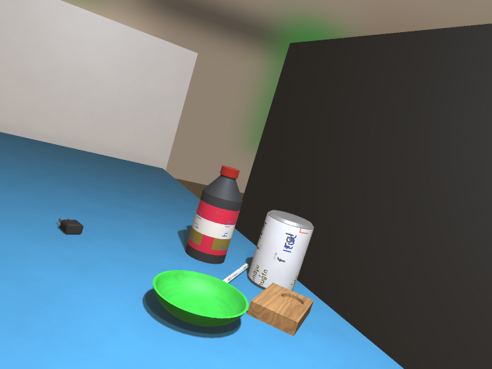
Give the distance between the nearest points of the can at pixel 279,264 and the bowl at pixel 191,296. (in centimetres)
10
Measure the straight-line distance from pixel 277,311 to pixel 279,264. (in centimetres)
11
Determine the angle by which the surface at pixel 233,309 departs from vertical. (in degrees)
47
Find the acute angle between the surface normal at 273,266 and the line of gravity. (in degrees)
90
